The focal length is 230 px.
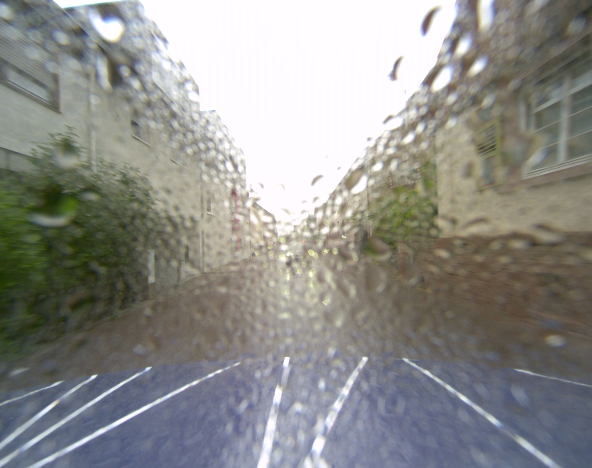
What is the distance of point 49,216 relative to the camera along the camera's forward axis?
3872 mm

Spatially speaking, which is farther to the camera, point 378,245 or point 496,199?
point 378,245

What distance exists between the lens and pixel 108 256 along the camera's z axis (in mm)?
4416

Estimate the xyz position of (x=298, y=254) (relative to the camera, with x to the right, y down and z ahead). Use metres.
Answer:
(0.08, 1.40, 15.46)

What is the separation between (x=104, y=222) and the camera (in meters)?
4.40

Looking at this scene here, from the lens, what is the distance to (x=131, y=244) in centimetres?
440

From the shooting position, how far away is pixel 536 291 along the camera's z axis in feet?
11.3

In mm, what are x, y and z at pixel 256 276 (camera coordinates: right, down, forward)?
(-1959, 2047, 11064)

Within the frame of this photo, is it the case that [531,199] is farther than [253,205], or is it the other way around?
[253,205]

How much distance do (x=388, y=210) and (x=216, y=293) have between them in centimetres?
893

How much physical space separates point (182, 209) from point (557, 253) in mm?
10892

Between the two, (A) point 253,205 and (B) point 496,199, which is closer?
(B) point 496,199

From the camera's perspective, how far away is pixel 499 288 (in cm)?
400

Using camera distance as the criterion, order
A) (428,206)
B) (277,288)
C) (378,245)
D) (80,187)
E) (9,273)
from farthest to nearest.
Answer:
(378,245), (277,288), (428,206), (80,187), (9,273)

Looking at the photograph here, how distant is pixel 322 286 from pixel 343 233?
58.1 ft

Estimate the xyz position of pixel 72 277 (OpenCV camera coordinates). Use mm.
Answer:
(-3953, 767, 3905)

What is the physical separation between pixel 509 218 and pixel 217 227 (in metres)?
12.8

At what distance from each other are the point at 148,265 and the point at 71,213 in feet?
6.43

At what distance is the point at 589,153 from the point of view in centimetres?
298

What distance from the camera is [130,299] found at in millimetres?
4759

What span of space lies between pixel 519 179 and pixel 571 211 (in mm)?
930

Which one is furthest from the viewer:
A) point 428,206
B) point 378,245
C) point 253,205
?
point 253,205

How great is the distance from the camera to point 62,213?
3730mm
